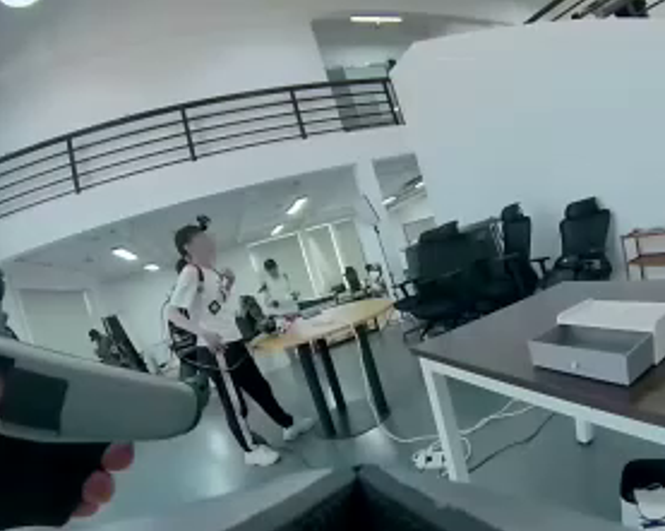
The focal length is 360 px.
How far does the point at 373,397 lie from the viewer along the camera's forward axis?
2370mm

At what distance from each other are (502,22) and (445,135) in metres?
4.11

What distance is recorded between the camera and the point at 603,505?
0.95m

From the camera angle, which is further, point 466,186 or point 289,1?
point 289,1

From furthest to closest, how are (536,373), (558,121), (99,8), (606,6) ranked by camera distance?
(99,8) > (606,6) > (558,121) > (536,373)

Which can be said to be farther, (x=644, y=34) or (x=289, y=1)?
(x=289, y=1)

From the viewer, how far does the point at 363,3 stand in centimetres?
537.4

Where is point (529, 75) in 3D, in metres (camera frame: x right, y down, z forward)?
(1.929, -1.936, 3.121)

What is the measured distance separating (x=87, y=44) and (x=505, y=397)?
6420mm

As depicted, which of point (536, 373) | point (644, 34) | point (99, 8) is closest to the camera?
point (536, 373)

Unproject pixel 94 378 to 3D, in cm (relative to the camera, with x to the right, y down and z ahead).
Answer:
(-9.0, 4.1, 11.9)

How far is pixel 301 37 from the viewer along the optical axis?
5.10 meters

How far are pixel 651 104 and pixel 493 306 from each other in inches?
91.00

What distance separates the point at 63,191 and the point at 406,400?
4720 millimetres

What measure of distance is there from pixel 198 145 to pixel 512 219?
391.7 cm

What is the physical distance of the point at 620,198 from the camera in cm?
257.8

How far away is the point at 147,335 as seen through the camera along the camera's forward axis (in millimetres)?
6724

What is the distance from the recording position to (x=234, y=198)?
4951mm

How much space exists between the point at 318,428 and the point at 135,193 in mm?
3681

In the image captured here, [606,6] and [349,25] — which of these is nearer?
[606,6]

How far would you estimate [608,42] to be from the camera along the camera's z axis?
2294 mm

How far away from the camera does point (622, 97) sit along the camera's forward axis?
234.5 cm

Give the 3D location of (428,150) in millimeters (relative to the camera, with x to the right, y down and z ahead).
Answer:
(1332, -1639, 4888)
